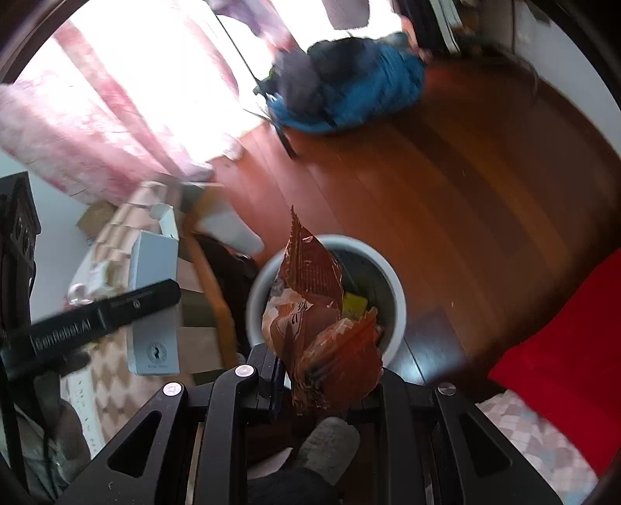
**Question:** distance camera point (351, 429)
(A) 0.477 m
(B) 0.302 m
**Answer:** (A)

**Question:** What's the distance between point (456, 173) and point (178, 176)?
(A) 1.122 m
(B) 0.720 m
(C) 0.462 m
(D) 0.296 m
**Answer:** (A)

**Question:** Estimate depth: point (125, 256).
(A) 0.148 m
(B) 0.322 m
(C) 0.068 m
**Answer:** (B)

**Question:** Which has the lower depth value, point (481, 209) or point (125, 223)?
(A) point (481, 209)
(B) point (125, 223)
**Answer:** (B)

